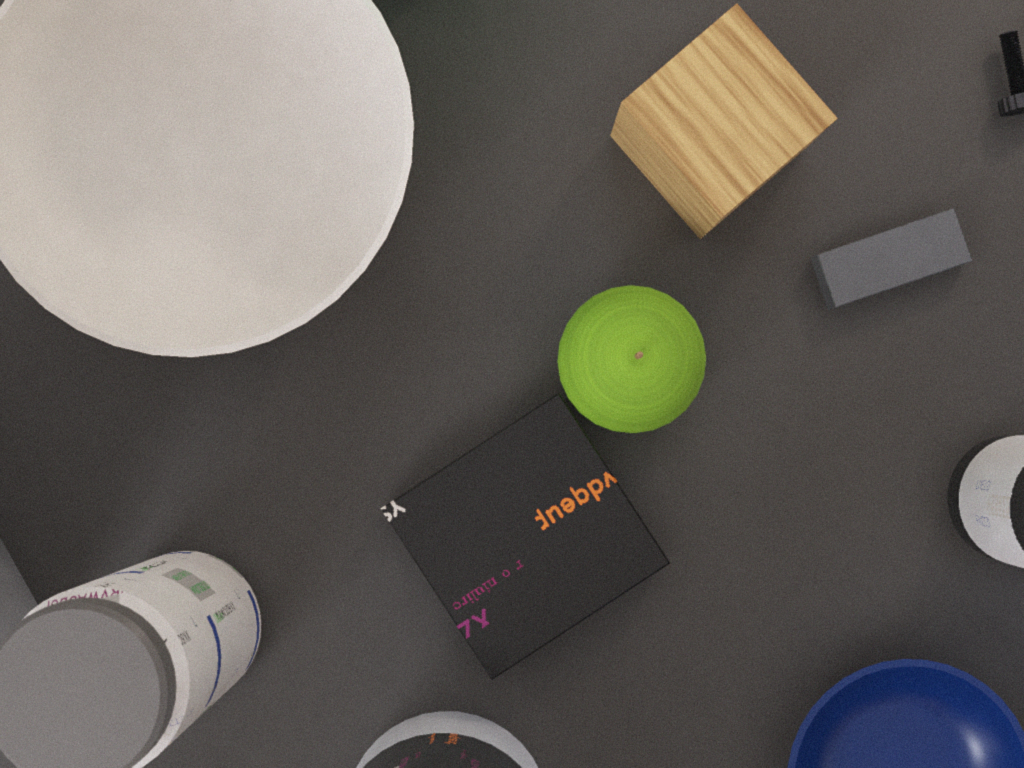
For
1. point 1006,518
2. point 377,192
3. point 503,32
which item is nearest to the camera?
point 1006,518

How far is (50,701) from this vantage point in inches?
16.56

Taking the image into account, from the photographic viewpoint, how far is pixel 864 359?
1.880ft

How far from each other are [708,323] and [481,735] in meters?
0.20

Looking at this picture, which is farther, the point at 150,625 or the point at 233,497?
the point at 233,497

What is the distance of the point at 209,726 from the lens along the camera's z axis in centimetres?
56.9

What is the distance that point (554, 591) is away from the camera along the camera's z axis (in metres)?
0.54

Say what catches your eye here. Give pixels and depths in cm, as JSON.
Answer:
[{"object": "block", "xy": [719, 121], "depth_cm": 51.6}, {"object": "bolt", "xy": [1013, 75], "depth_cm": 56.5}]

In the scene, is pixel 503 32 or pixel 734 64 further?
pixel 503 32

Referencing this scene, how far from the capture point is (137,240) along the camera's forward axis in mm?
567

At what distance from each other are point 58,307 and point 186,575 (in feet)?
0.38

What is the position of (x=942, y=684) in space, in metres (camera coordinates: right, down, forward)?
(0.181, 0.126, 0.554)

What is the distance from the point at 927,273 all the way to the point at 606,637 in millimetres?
208

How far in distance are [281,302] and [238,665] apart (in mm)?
148

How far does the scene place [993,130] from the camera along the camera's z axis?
57.6cm

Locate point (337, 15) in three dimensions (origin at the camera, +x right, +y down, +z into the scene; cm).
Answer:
(-7.1, -15.1, 53.9)

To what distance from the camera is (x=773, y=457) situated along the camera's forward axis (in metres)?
0.57

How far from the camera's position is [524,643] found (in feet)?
1.78
